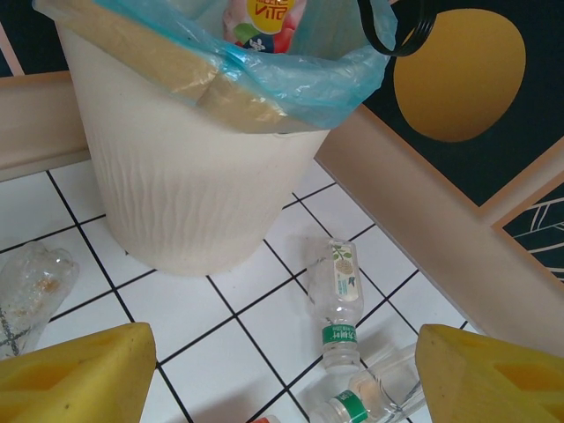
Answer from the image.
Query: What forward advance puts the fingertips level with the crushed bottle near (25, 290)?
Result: 22.0 centimetres.
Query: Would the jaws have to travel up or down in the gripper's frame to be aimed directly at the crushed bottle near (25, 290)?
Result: Down.
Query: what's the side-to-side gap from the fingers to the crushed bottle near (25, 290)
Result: Left: 27.2 centimetres.
